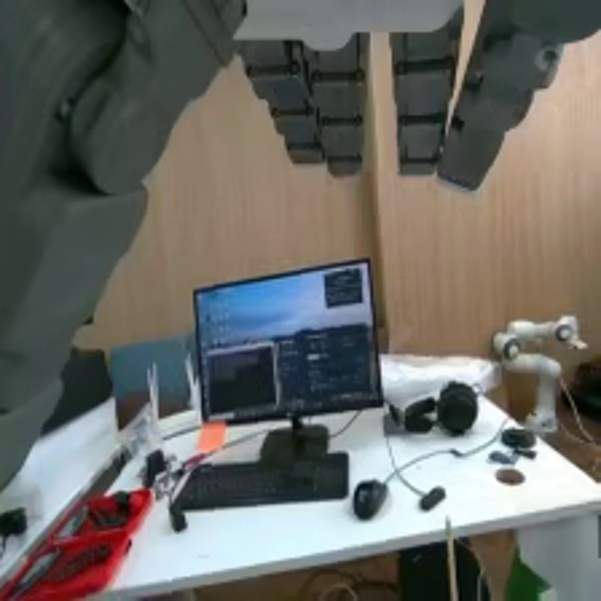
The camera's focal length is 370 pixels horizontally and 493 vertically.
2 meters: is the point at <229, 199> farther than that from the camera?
Yep.
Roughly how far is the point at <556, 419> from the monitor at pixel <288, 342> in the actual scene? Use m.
2.55 meters.
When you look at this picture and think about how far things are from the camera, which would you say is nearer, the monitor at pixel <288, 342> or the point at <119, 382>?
The monitor at pixel <288, 342>.
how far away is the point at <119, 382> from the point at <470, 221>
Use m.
2.65 meters.
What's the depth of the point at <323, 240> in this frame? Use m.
2.78 meters.
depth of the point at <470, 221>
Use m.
2.62 meters.
